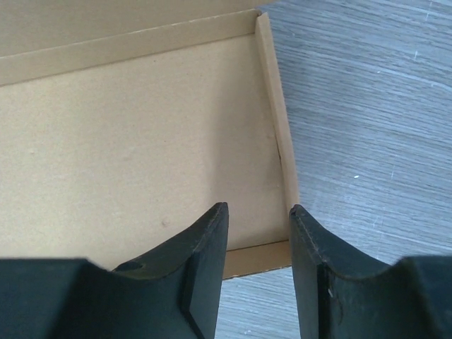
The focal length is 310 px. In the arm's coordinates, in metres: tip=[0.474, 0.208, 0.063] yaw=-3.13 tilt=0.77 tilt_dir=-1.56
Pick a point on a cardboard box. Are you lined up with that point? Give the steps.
Cardboard box: at (128, 125)
Spot straight below the gripper: (257, 194)
Error right in the picture ≈ -0.078 m
Error up in the picture ≈ 0.044 m
Picture right, in the arm's axes = (cos(yaw), sin(yaw)) = (cos(-3.13), sin(-3.13)) = (-1.000, -0.012)
Picture up, in the arm's axes = (-sin(yaw), cos(yaw)) = (0.012, -1.000)
Move = error right · picture right + error up · picture up = -0.078 · (-1.000, -0.012) + 0.044 · (0.012, -1.000) = (0.079, -0.043) m
Target = tip + move = (0.474, 0.208) + (0.079, -0.043) = (0.553, 0.165) m
Distance to move = √(0.079² + (-0.043)²) = 0.090 m
Lined up (within 0.02 m)? 0.090 ≥ 0.02, so no
